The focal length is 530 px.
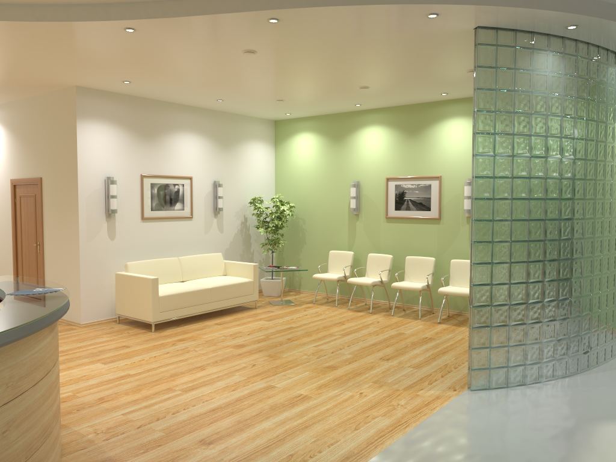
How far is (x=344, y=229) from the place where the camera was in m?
9.62

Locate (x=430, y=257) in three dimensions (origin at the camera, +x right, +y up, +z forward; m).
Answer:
(1.98, -0.42, 8.62)

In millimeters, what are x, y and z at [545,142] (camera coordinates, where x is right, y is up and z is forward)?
(2270, 847, 5090)

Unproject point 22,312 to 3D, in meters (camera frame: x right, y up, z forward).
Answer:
(-1.65, -0.47, 3.09)

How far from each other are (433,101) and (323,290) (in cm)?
389

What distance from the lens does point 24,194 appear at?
27.6 ft

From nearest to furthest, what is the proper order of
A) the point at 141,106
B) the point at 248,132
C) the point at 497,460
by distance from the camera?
the point at 497,460, the point at 141,106, the point at 248,132

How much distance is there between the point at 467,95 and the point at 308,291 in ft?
14.9

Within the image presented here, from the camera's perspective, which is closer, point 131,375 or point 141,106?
point 131,375

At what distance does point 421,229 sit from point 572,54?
13.0ft

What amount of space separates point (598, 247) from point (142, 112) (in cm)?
645

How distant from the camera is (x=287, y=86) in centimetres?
738

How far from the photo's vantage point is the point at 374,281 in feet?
27.8

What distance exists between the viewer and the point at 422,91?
7697 mm

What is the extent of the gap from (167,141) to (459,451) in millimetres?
6512

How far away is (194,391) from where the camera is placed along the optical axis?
499 centimetres

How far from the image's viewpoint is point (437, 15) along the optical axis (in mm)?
4493

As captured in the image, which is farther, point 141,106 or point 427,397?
point 141,106

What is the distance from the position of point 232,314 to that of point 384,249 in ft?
9.19

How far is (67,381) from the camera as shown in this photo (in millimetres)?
5269

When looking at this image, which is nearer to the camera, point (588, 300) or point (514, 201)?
point (514, 201)

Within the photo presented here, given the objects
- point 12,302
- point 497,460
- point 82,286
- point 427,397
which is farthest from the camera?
point 82,286

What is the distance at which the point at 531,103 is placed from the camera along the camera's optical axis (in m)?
5.00
